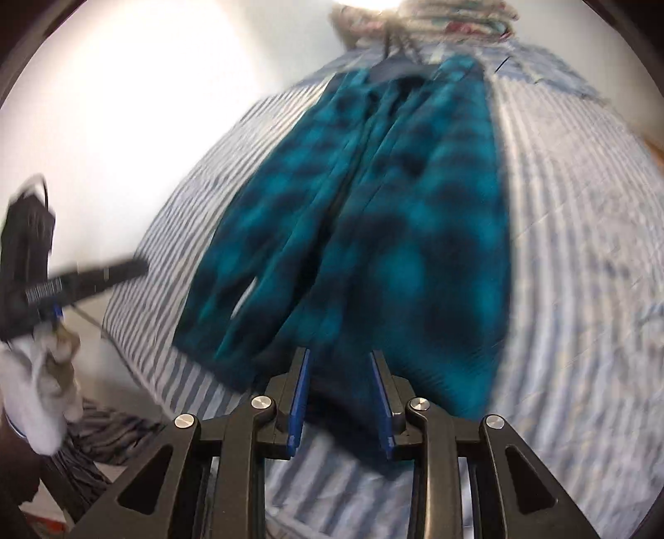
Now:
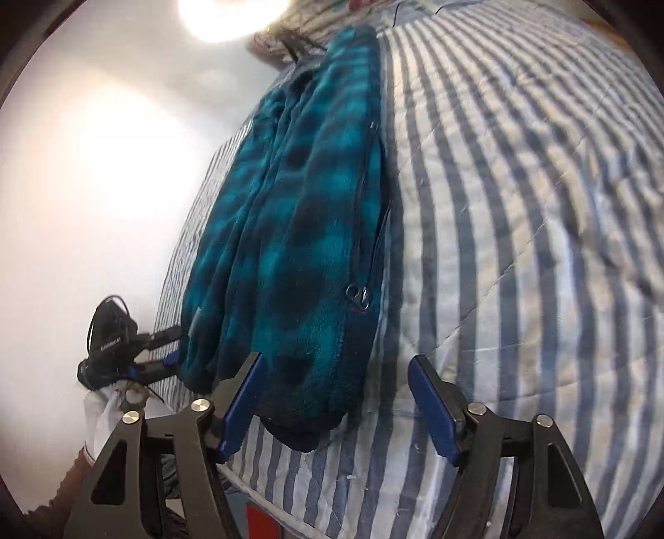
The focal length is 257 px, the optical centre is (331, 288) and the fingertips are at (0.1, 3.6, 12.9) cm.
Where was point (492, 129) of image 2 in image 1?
[587, 243]
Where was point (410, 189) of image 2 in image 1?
[523, 261]
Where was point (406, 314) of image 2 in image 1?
[501, 374]
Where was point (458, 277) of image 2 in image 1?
[548, 354]
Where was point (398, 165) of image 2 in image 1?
[514, 232]
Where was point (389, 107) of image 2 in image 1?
[503, 166]
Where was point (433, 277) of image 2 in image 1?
[530, 347]
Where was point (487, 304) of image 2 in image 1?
[560, 379]
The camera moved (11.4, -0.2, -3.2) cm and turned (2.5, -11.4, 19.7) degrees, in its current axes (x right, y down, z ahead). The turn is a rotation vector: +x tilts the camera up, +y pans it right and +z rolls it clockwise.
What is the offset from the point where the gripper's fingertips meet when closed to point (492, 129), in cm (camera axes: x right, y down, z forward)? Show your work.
Match in image 1: (587, 243)
Lens distortion: too large to triangulate
Estimated depth ≈ 12.9 cm
Right of the camera ≈ 11.4 cm
Down from the camera ≈ -11.2 cm
Offset = (right, down, depth) − fingertips = (11.4, -11.2, 12.9) − (0.1, 3.6, 12.9) = (11.3, -14.8, 0.0) cm
Between the fingers? no
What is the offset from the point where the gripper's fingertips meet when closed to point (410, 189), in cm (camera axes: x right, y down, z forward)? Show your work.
Match in image 1: (523, 261)
Lens distortion: too large to triangulate
Estimated depth ≈ 16.9 cm
Right of the camera ≈ 5.6 cm
Down from the camera ≈ -7.1 cm
Offset = (right, down, depth) − fingertips = (5.6, -7.1, 16.9) − (0.1, 3.6, 12.9) = (5.5, -10.7, 4.0) cm
Between the fingers? no
